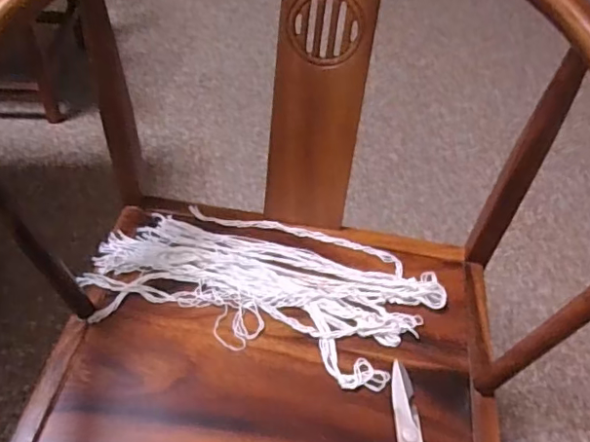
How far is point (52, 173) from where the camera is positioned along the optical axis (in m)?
1.523

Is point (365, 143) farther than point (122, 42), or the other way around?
point (122, 42)

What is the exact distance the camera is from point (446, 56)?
201.0cm

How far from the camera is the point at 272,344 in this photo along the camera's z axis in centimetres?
67.4

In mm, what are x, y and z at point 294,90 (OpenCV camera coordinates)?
(-1, -166, 694)

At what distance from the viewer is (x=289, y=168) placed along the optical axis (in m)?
0.760

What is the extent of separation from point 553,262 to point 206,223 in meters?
0.970

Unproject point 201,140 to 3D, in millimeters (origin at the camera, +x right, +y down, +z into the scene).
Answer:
(-275, -236, 1612)

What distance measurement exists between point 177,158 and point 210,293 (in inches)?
36.01

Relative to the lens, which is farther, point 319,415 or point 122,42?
point 122,42

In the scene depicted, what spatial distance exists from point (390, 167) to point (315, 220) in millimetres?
842

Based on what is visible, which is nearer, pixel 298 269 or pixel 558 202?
pixel 298 269

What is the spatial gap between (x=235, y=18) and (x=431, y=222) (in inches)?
46.13

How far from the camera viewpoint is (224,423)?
1.999 ft

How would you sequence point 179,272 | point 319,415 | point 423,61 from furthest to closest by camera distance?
point 423,61 > point 179,272 > point 319,415

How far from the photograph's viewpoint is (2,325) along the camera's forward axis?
1185 millimetres

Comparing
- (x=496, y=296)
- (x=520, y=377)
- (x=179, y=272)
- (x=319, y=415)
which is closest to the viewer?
(x=319, y=415)

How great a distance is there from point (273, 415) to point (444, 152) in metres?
1.183

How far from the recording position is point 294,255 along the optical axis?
758 millimetres

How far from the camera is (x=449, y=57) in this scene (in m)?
2.006

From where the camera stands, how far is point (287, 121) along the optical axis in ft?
2.362

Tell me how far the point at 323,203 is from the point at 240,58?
4.075 ft

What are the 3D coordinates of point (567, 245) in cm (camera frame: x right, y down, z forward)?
(69.6, 6.4, 140.4)
